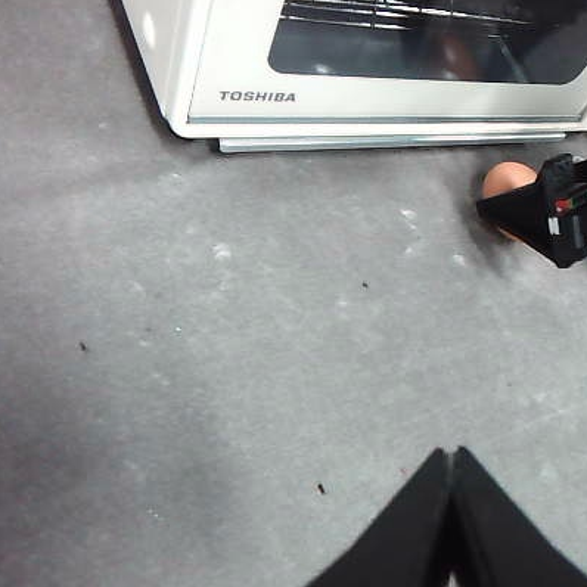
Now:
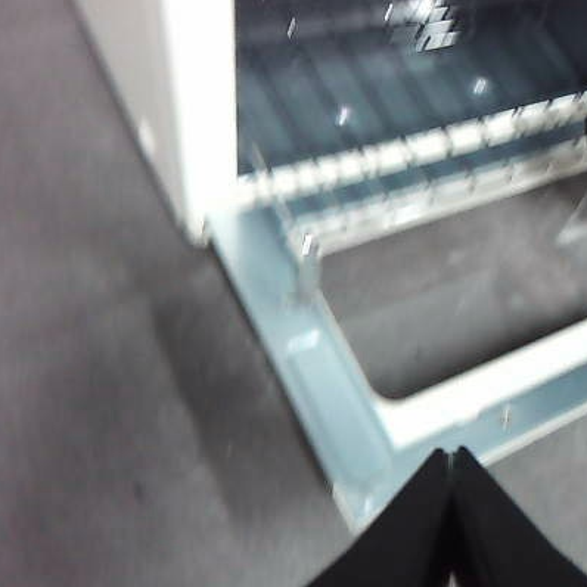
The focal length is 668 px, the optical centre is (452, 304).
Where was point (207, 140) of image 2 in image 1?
[213, 29]
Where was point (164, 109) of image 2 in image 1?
out of view
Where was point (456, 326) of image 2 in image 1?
[402, 269]
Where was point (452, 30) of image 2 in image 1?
hidden
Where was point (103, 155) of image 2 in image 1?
[91, 57]
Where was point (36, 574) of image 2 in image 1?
out of view
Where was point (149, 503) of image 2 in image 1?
[93, 360]
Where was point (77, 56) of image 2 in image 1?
out of view
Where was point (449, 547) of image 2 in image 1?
on the gripper
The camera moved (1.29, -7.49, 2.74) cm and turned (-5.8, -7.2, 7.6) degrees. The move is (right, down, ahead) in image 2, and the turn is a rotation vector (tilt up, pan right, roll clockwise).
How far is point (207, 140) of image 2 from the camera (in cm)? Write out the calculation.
Match in image 1: (213, 29)
Lens distortion: small
Without the rotation = (213, 29) rotated by (5.8, 7.2, -7.6) degrees = (257, -11)
Parallax in y = -11 − 140 = -151 px
Pixels from centre = -11 − 304 = -315 px
Depth = (focal length × move down − pixels from centre × move ahead) ÷ parallax = (668 × (-7.49) − (-315) × 2.74) ÷ (-151) = (-5003.32 − (-863.1)) ÷ (-151) = -4140.22 ÷ (-151) = 27.4 cm
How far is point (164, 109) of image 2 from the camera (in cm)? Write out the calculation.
Match in image 1: out of view, so can't triangulate
Estimated depth ≈ 26.2 cm
